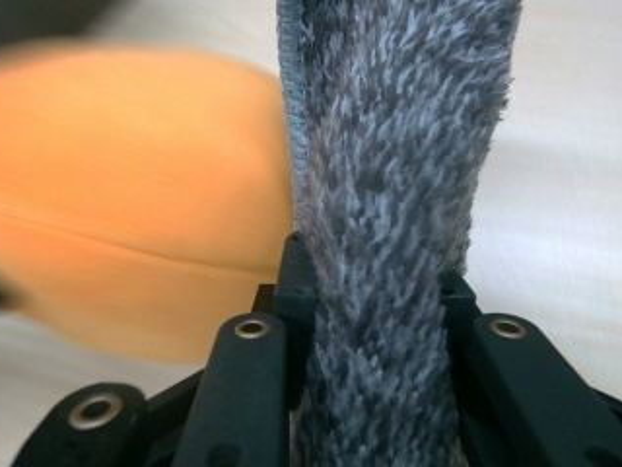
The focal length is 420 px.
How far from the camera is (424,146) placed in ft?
0.238

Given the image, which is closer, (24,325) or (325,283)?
(325,283)

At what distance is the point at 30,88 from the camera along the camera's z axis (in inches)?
4.47

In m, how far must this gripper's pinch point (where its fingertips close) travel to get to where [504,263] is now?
0.114

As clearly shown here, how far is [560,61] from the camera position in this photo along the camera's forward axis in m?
0.243

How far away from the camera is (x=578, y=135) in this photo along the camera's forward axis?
21.9cm

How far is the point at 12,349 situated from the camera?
0.208 m

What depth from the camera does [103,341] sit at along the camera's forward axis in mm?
120

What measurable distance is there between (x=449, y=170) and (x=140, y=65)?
91 mm

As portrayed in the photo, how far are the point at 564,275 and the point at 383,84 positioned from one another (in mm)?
159

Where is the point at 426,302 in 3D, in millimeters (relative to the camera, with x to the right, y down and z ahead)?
(20, 12, 71)

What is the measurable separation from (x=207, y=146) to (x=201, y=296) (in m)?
0.037

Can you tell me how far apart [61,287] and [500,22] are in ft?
0.424

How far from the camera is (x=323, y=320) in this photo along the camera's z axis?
2.89 inches

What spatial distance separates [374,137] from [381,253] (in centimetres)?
2.0

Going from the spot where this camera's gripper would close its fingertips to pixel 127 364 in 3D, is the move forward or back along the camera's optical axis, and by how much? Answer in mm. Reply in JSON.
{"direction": "forward", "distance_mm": 85}

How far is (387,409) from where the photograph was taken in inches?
2.61

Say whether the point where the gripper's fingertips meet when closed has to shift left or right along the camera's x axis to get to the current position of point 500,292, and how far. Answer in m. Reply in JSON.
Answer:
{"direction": "right", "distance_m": 0.074}

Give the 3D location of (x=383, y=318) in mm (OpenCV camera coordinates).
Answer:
(12, 14, 69)

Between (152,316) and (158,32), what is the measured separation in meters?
0.266

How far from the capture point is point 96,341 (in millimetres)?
123

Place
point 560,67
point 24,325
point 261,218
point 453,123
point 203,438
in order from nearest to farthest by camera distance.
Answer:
point 203,438 < point 453,123 < point 261,218 < point 24,325 < point 560,67

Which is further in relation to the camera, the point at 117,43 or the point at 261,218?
the point at 117,43

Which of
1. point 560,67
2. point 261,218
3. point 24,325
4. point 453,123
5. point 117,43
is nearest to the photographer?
point 453,123

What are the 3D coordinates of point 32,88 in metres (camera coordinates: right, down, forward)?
(-0.074, -0.039, 0.114)

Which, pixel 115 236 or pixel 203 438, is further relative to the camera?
pixel 115 236

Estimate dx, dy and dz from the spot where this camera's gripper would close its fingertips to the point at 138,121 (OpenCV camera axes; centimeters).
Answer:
(-6.1, -3.9, 1.1)
